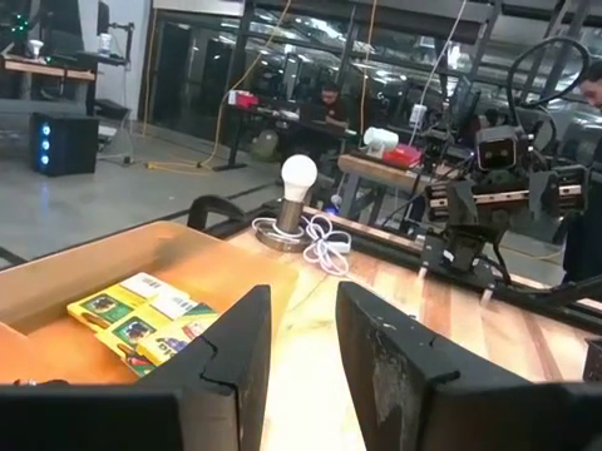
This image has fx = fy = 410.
[INFO] the translucent bin at pixel (30, 343) in-plane TCP correction: 166 mm to the left; 103 mm down
[INFO] the translucent bin at pixel (30, 343) distance along gripper axis: 123 mm
